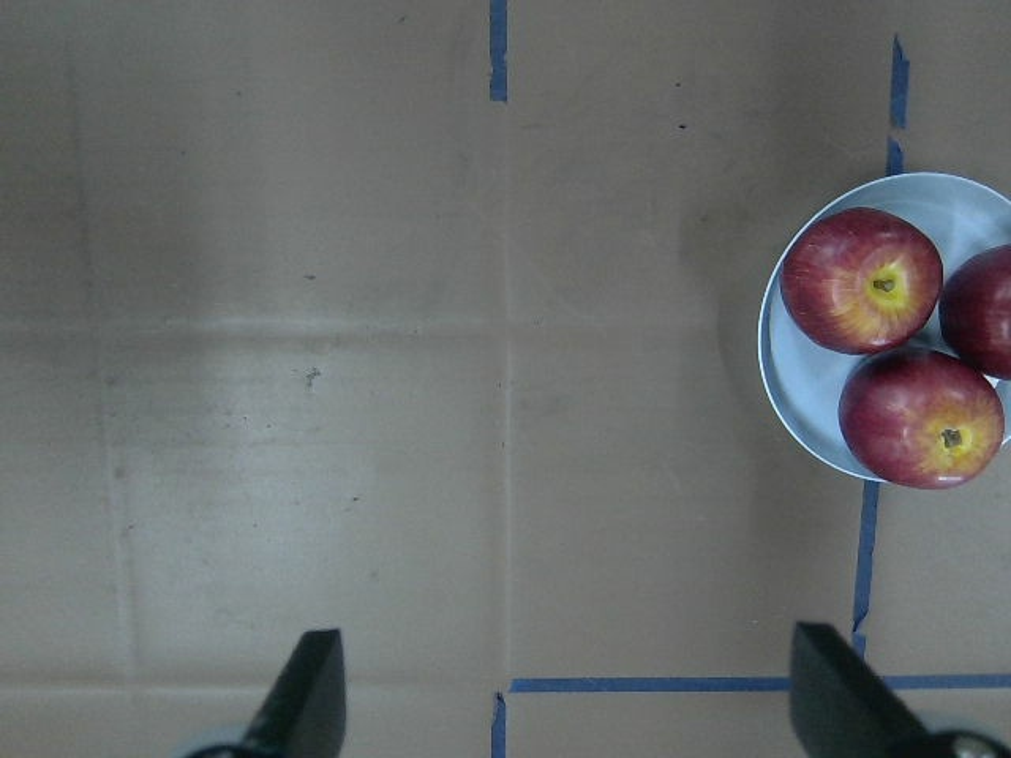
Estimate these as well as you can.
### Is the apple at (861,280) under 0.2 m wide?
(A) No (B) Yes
B

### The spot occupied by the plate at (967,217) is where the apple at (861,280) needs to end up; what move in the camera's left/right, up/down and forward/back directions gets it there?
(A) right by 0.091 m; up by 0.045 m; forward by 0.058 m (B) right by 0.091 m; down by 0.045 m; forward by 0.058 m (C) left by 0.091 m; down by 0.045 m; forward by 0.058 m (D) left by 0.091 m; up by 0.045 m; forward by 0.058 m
A

